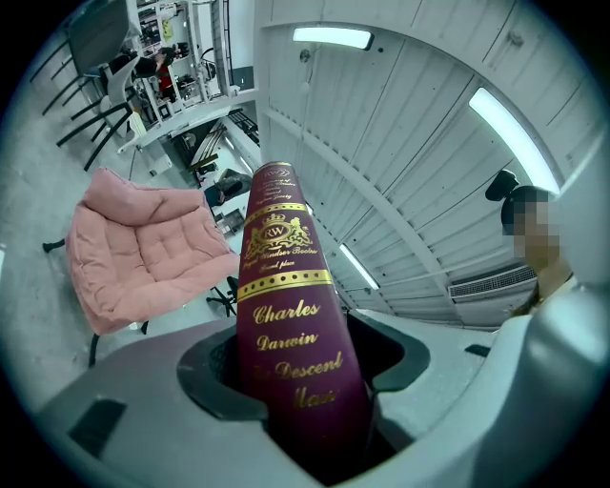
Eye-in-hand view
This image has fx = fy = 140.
| the spot at pixel (380, 205) depth estimate (m) | 1.92 |
| the spot at pixel (248, 331) depth (from camera) (m) | 0.07 |
| farthest of the spot at pixel (270, 148) and the spot at pixel (307, 128) | spot at pixel (270, 148) |
| the spot at pixel (332, 155) depth value (m) | 2.16 |
